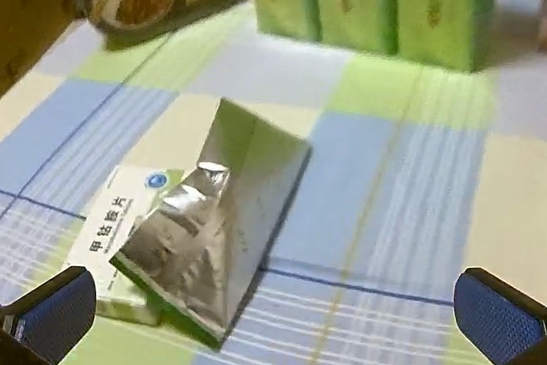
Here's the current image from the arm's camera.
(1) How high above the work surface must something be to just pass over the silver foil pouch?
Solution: About 6.1cm
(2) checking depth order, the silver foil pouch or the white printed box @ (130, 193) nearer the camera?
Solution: The silver foil pouch
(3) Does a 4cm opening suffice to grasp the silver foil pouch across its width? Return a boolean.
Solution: False
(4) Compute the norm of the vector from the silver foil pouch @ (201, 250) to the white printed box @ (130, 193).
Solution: About 9.4cm
